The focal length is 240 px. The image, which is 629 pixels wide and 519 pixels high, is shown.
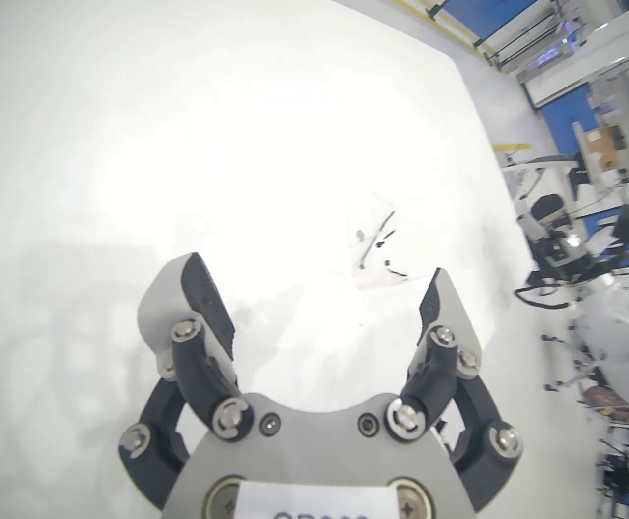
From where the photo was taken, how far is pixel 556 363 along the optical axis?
7.357 feet

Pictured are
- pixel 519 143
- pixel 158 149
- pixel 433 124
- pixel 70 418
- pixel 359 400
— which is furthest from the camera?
pixel 519 143

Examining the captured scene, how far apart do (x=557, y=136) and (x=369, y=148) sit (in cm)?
678.9

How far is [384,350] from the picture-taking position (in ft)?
0.832

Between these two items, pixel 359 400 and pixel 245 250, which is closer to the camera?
pixel 245 250

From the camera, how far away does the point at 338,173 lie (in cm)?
26.8

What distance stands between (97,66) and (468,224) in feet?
1.686

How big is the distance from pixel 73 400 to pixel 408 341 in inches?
11.46

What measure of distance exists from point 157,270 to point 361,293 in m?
0.184

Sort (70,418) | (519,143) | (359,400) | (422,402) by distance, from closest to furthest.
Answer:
(422,402) → (70,418) → (359,400) → (519,143)

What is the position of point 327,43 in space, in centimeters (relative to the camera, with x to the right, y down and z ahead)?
(0.8, -29.5, 30.5)

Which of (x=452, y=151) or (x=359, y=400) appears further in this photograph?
(x=452, y=151)

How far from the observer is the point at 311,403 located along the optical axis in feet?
0.651

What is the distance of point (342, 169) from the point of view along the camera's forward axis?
273 mm

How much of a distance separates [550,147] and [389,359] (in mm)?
6813

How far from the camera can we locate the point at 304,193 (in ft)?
0.779

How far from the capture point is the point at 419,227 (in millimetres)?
335

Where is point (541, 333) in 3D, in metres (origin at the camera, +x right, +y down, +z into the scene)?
(2.146, 0.728, 2.156)

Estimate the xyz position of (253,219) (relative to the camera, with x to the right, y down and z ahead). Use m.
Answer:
(-0.058, -0.034, 0.202)

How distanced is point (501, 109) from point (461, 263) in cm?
412.3

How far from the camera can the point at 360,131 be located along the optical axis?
30.6cm

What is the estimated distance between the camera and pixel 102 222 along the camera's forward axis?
146 millimetres

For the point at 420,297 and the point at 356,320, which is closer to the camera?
the point at 356,320
